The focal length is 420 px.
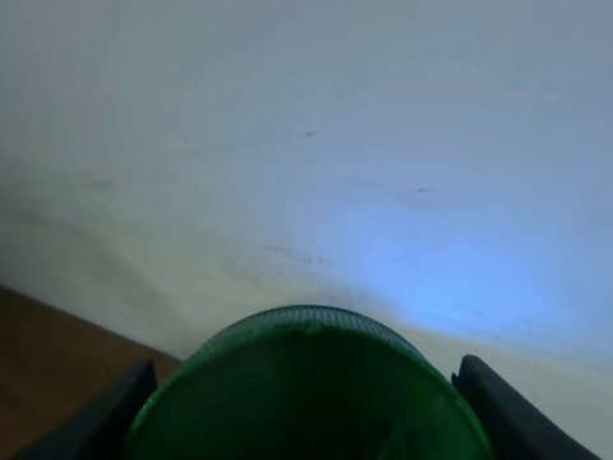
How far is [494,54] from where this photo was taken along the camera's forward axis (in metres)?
0.19

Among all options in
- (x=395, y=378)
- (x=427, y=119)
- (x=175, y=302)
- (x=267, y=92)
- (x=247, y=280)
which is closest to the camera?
(x=395, y=378)

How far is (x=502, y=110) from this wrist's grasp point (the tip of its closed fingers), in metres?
0.17

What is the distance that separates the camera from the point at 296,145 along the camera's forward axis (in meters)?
0.26

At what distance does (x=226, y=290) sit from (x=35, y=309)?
1.014 ft

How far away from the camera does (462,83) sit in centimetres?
19.9

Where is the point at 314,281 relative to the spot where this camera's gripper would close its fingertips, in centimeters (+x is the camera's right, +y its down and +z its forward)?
(0.7, 0.1, 19.4)

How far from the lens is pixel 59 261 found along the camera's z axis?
45.5cm

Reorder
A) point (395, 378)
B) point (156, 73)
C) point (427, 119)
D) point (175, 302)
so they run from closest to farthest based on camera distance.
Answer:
point (395, 378) < point (427, 119) < point (156, 73) < point (175, 302)

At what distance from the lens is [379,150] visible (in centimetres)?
23.2

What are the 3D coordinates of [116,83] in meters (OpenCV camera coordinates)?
(-0.144, -0.111, 0.311)

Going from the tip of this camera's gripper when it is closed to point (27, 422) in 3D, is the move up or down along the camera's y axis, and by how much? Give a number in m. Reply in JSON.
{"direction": "down", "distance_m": 0.127}

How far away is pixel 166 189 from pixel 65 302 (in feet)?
0.85

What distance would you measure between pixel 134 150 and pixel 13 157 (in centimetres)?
18.9

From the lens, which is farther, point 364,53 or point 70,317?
point 70,317

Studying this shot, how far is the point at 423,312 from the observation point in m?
0.26

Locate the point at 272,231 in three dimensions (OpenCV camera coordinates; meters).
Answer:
(-0.024, 0.001, 0.291)

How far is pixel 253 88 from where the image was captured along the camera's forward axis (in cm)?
25.5

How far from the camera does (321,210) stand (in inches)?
10.42

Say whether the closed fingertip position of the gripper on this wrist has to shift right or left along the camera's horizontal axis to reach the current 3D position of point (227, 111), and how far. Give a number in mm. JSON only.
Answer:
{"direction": "left", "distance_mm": 50}

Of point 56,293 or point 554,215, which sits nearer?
point 554,215

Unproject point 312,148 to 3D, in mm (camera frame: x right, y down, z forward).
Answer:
(4, -49, 251)

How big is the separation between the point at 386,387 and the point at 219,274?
275 millimetres

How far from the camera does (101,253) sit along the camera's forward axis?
408mm

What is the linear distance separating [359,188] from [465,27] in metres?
0.10

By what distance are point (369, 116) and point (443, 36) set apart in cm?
5.3

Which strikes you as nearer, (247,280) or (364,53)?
(364,53)
